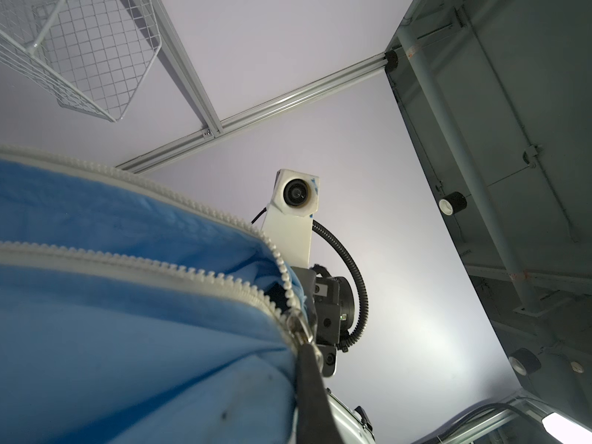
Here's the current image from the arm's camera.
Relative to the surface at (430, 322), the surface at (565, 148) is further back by 1280mm.
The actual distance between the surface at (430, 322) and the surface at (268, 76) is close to 808mm.
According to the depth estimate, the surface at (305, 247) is 165mm from the camera.
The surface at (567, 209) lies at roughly 2228mm from the camera.
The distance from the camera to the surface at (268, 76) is 600mm.
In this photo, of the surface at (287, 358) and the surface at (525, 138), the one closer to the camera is the surface at (287, 358).
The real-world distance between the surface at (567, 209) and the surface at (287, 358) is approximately 3142mm.
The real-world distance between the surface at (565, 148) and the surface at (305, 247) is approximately 2910mm.
